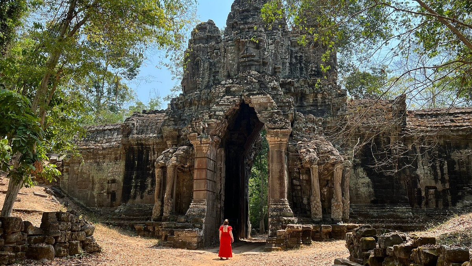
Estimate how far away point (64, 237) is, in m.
7.684
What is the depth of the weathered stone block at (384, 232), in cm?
663.3
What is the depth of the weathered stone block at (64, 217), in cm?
786.7
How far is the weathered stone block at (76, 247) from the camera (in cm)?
793.4
